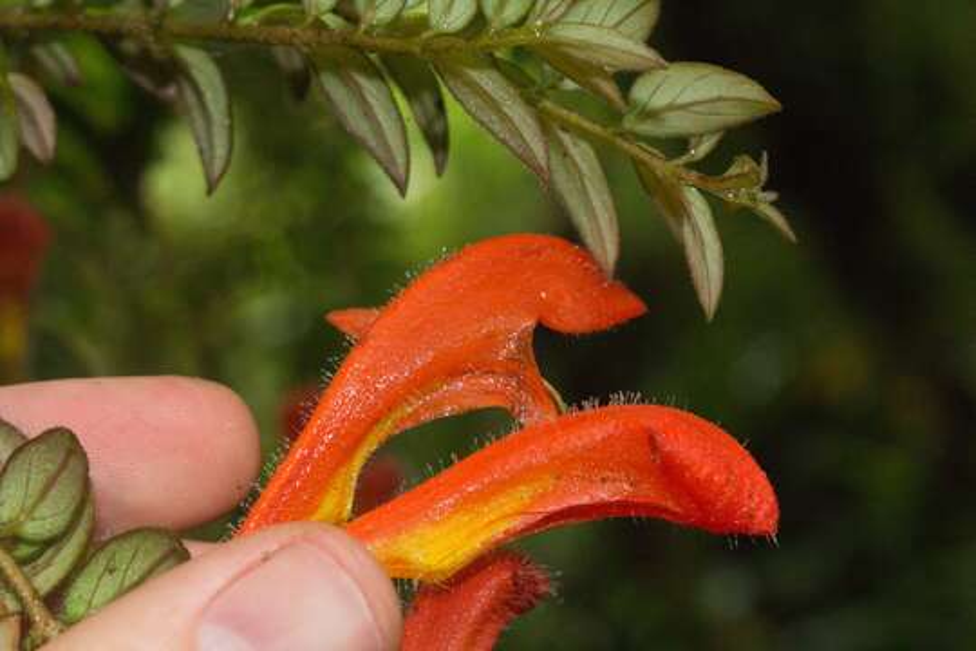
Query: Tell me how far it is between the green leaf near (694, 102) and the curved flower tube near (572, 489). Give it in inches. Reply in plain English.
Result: 1.7 inches
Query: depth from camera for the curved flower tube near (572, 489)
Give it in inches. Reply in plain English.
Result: It's roughly 9.6 inches from the lens.
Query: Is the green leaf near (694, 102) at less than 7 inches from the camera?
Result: No.
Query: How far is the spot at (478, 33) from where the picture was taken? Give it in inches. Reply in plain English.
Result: 9.7 inches or so.
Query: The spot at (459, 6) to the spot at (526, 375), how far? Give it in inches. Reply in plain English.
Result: The distance is about 1.7 inches.
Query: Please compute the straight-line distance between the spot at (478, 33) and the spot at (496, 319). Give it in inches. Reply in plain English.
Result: They're about 1.3 inches apart.
